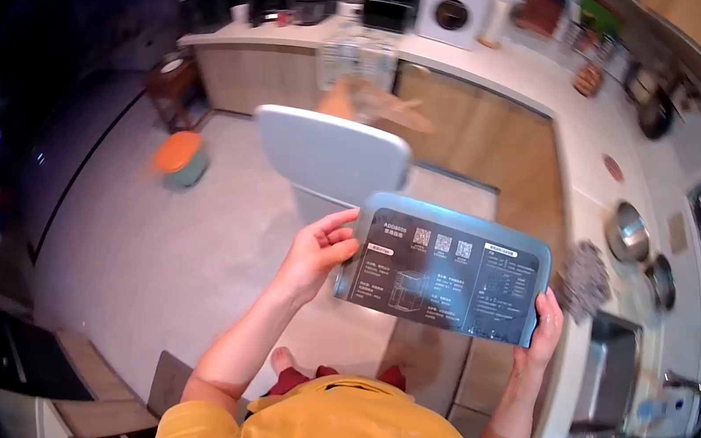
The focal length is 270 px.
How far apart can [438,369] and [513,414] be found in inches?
41.34

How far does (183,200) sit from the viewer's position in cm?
140.6

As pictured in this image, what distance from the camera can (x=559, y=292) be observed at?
591 millimetres

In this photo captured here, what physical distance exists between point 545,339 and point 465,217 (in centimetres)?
19.2

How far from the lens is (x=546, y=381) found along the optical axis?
0.476m

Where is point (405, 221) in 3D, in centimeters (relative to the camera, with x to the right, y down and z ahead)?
(6.6, 0.3, 32.3)

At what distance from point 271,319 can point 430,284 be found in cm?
19.2

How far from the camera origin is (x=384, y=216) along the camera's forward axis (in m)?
0.328

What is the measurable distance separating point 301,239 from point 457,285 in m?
0.192

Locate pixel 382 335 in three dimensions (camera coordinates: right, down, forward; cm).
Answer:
(15.3, 57.4, 125.8)

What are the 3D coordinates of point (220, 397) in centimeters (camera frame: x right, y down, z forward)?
(-17.2, 22.6, 26.6)

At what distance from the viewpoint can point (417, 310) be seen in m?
0.299

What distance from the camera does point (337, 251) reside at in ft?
0.987

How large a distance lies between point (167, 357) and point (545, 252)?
1.541 metres

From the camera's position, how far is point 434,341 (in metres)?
1.260

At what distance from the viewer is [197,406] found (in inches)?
7.71

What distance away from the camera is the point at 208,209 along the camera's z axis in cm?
141.7
